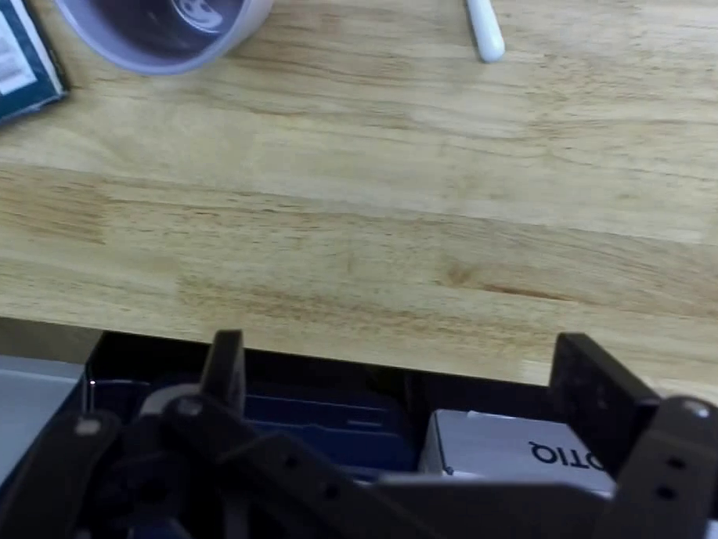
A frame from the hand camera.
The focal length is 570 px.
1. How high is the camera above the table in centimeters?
37.2 cm.
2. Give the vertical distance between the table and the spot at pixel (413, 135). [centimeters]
0.0 cm.
